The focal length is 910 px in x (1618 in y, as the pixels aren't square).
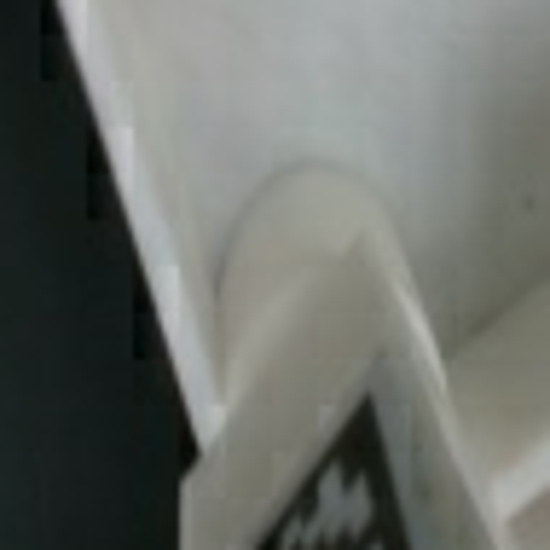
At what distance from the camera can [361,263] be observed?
124 mm

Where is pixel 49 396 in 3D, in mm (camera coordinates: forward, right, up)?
(156, -38, -11)

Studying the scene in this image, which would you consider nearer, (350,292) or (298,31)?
(350,292)

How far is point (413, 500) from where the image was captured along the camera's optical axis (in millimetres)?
90

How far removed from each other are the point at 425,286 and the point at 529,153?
2.2 cm

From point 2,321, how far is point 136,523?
0.03 m

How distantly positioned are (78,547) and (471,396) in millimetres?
69

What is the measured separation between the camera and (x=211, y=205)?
14.9 centimetres

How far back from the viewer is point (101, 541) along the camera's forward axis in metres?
0.16

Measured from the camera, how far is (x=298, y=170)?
0.15 metres

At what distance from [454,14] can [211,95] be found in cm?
4.0

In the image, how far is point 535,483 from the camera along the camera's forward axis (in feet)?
0.46

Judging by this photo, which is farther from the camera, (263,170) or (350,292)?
(263,170)

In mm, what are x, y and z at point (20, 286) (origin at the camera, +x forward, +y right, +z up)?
(152, -41, -1)

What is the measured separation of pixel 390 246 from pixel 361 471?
54mm

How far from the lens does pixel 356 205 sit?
14.8cm

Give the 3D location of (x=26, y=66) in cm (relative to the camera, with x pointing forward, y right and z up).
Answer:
(14.4, -3.9, 1.8)

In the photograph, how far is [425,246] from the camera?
0.507 ft

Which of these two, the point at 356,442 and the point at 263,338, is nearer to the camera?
the point at 356,442

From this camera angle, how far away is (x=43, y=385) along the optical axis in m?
0.16
